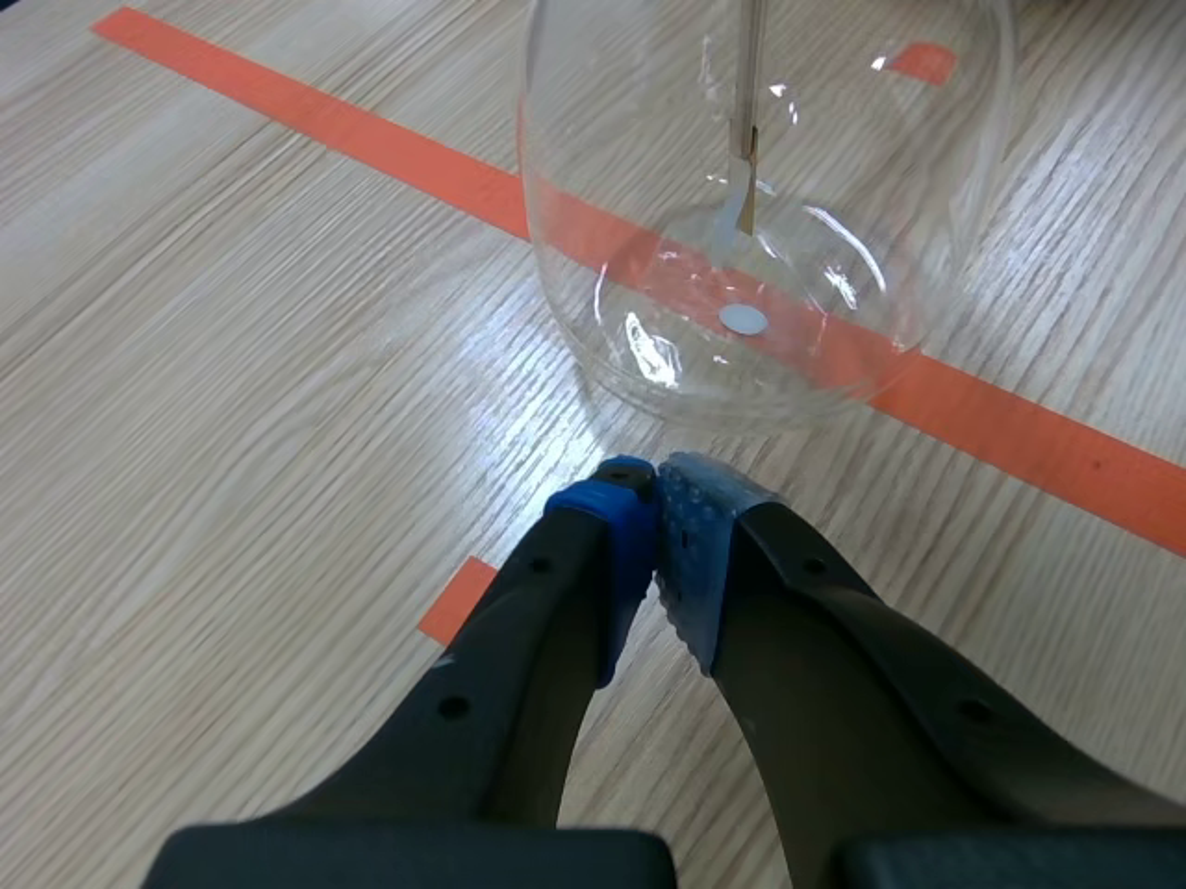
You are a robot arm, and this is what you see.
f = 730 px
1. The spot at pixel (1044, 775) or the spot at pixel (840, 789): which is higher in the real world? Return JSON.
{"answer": "spot at pixel (1044, 775)"}
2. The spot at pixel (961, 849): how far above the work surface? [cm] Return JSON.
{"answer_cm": 9.6}
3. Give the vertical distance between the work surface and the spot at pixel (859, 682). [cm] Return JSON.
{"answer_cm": 7.0}
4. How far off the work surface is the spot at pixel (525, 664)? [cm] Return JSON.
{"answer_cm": 7.8}
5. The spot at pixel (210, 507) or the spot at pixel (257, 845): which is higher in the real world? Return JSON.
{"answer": "spot at pixel (257, 845)"}
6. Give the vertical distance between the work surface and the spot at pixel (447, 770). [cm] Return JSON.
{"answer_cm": 8.7}
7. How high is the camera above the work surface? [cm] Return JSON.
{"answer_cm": 15.0}
